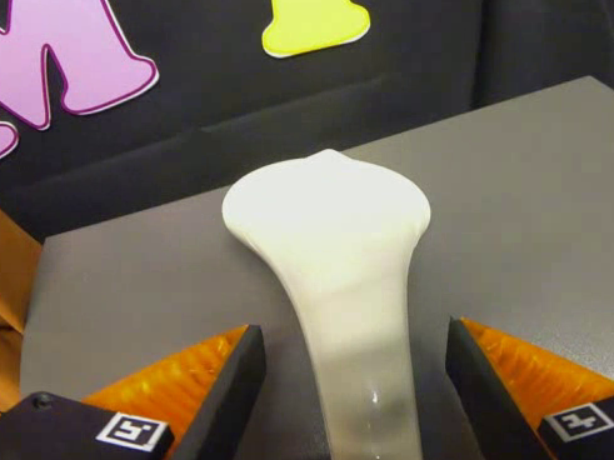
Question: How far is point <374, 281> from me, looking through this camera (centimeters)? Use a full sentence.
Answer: From where the picture was taken, point <374, 281> is about 19 centimeters away.

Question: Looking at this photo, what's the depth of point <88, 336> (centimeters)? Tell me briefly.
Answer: The scene depth at point <88, 336> is 23 centimeters.

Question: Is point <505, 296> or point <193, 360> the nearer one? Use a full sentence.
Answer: Looking at point <505, 296> and point <193, 360>, the camera sits closer to point <193, 360>.

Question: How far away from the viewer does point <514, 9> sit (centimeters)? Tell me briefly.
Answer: The range from the camera to point <514, 9> is 60 centimeters.

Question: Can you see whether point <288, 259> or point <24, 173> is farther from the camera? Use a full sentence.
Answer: Depth comparison of point <288, 259> and point <24, 173>: the farther is point <24, 173>.

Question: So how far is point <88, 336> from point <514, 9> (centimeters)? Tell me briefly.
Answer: The straight-line distance between point <88, 336> and point <514, 9> is 85 centimeters.

